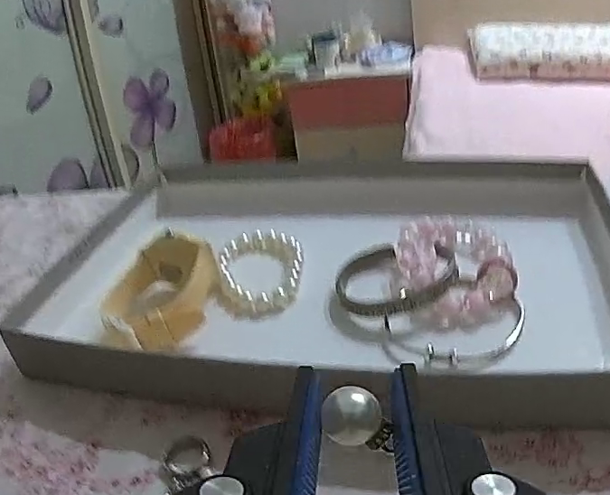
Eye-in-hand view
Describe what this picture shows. A gripper holds a piece of jewelry with a white pearl-like ball in front of a shallow grey box of bracelets and bangles, with a bedroom in the background.
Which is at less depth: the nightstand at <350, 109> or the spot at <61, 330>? spot at <61, 330>
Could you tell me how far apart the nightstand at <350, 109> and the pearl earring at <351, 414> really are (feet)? 6.3
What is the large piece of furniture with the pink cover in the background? A bed
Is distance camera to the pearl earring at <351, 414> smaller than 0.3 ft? nope
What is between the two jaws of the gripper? A shiny white pearl-like ball
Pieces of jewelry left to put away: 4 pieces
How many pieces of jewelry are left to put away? 4 pieces
